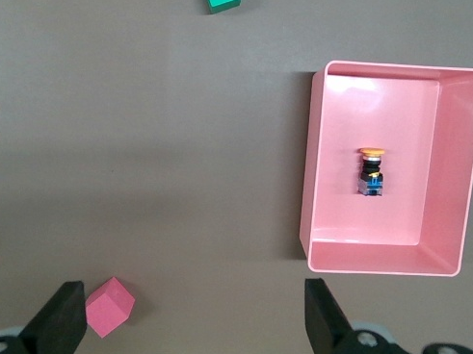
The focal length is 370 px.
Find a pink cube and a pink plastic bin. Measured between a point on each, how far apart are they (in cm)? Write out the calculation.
Pink cube: at (109, 304), depth ~ 61.9 cm
Pink plastic bin: at (420, 113), depth ~ 64.3 cm
Gap across the image ~ 62.2 cm
Depth gap = 64.3 - 61.9 = 2.4 cm
Distance = sqrt(gap across the image**2 + depth gap**2) = sqrt(62.2**2 + 2.4**2) = 62.2 cm
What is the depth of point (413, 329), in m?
0.699
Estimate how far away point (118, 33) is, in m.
0.621
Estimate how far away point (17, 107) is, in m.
0.636
